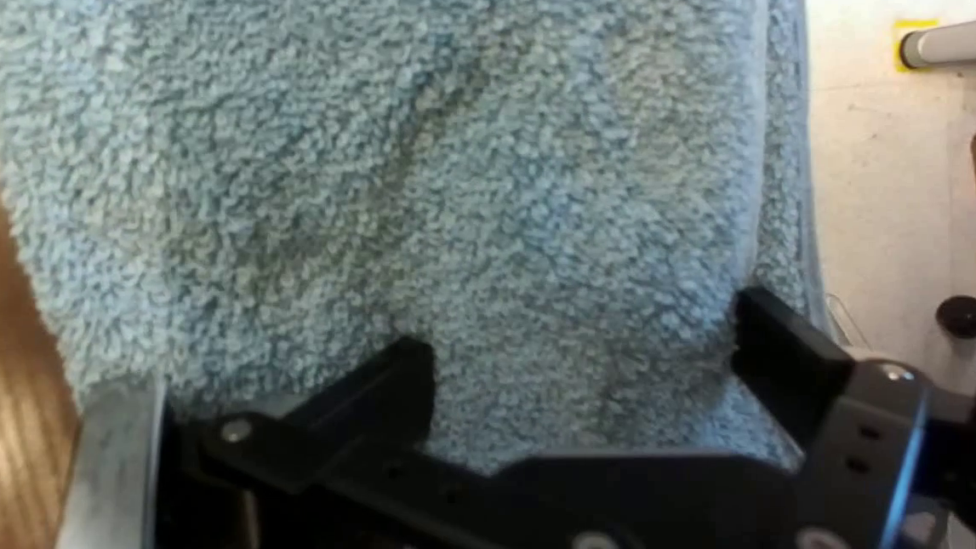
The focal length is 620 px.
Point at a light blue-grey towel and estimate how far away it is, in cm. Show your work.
Position in the image: (423, 133)
Opposite edges: (7, 203), (808, 203)
Apparent size = 808 − 7 = 801 px
Actual size ≈ 17.4 cm
Depth = focal length × actual size ÷ apparent size = 620 × 17.4 ÷ 801 = 13.5 cm
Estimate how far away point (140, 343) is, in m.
0.124
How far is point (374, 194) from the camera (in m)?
0.136
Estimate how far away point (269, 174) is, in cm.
12.8
